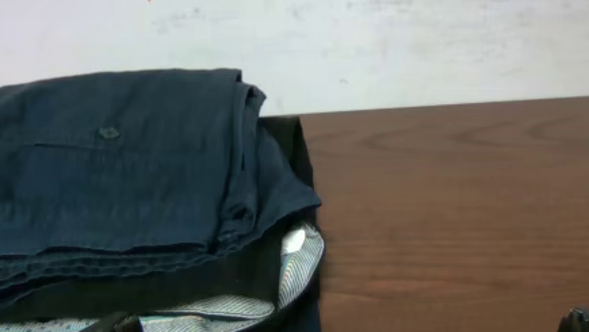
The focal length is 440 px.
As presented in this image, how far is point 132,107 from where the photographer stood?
0.364 m

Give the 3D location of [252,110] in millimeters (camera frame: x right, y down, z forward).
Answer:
(-34, -47, 380)

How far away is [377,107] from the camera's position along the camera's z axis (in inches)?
23.63

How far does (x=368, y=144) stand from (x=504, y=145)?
15.6 centimetres

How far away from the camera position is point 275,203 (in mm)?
303

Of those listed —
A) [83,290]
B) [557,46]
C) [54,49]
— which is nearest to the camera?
[83,290]

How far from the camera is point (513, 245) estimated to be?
0.337m

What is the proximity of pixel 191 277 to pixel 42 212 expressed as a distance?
0.345 ft

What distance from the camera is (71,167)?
0.319 metres

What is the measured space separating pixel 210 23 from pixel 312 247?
36.2 centimetres

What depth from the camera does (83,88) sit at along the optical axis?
1.259 feet

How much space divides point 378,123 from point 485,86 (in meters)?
0.161

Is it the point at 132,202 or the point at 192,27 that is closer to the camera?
the point at 132,202

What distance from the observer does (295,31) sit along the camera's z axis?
55.6 centimetres

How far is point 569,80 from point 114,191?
1.871ft

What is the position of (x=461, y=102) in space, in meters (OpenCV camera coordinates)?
(0.231, -0.088, 0.586)

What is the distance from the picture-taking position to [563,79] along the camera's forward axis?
1.833 feet

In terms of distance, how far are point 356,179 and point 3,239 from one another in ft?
0.961

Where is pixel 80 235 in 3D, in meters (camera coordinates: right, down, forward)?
(-0.127, 0.042, 0.282)

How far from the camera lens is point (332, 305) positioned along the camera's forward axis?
310 millimetres

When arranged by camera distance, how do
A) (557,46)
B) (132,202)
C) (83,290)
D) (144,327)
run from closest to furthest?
1. (144,327)
2. (83,290)
3. (132,202)
4. (557,46)

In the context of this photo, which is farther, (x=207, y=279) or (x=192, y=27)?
(x=192, y=27)
